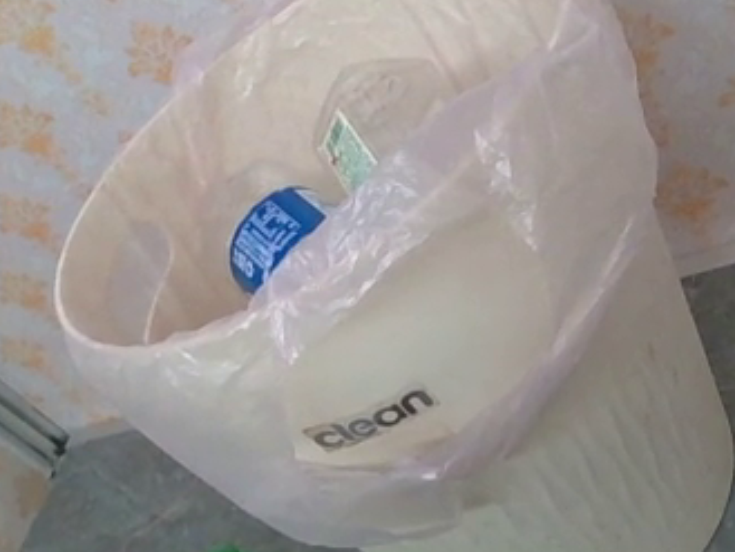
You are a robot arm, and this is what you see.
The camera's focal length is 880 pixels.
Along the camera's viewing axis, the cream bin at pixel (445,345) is 30 centimeters out.
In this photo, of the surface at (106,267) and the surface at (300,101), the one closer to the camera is the surface at (106,267).
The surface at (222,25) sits 60 centimeters from the camera.
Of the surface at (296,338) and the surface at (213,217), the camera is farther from the surface at (213,217).
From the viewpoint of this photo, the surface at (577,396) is 35 centimeters away.
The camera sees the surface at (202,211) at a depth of 50 centimeters.
